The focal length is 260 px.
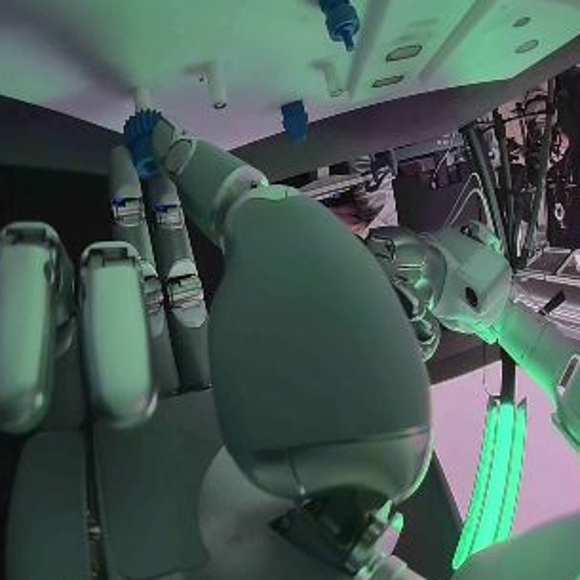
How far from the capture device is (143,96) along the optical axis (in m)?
0.097

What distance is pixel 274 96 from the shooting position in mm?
161

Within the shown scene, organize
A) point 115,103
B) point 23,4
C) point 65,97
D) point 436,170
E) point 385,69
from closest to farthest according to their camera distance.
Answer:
point 23,4 → point 65,97 → point 115,103 → point 385,69 → point 436,170

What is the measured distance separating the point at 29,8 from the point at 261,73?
12.1 cm

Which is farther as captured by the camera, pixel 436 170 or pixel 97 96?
pixel 436 170

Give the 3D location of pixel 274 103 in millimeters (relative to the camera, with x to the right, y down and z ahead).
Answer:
(-7, -113, 174)

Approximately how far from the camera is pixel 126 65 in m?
0.077

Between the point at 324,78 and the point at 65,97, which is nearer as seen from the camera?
the point at 65,97

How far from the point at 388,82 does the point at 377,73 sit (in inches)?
1.05

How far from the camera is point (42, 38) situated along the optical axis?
4.0cm

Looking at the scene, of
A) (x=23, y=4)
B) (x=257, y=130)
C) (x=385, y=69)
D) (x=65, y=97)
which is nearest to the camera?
(x=23, y=4)

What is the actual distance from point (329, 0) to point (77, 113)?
0.135m

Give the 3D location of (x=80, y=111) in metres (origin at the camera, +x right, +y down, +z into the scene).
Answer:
(-0.107, -0.074, 0.089)

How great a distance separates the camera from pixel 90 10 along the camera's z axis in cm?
4.3

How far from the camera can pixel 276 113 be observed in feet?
0.635

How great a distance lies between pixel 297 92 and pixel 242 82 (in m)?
0.051

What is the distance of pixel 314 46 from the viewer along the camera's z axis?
0.374 ft

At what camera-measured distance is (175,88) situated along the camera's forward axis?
111 millimetres

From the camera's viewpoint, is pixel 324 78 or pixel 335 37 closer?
pixel 335 37

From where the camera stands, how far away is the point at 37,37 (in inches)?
1.49

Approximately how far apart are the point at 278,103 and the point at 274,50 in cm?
7.0

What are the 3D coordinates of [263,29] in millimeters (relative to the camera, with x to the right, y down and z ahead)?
(-7, -92, 90)
